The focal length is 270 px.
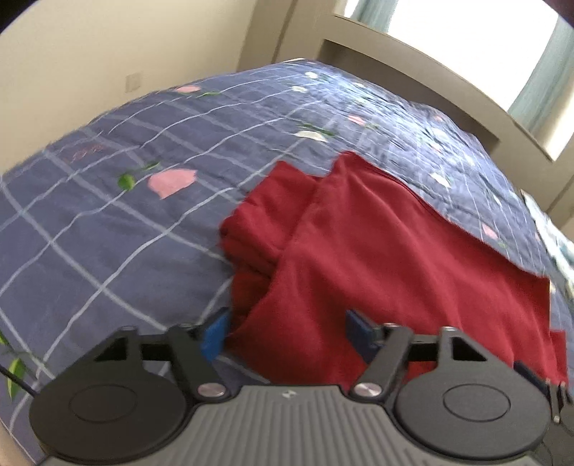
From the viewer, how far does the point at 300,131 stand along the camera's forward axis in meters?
0.390

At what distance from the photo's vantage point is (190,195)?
0.225m

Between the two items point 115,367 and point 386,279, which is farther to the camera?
point 386,279

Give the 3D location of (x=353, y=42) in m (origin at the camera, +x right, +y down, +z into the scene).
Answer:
(0.399, -1.319, 1.295)

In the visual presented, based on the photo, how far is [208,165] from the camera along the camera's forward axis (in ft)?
0.860

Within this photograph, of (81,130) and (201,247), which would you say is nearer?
(201,247)

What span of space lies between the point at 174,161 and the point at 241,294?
174 mm

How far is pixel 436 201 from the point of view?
39.5 centimetres

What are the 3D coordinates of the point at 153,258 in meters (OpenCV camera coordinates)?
(-0.098, 0.007, 0.173)

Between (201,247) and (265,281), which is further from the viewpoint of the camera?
(201,247)

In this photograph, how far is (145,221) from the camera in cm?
19.1

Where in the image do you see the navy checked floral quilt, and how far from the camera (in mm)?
(108, 229), 173 mm

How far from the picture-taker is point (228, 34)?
1278 mm

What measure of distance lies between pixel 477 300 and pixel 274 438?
0.909 feet

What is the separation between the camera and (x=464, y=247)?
10.86 inches

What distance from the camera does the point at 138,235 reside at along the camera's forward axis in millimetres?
180

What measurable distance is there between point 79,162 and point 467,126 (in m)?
2.084

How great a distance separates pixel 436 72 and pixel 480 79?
0.720 meters
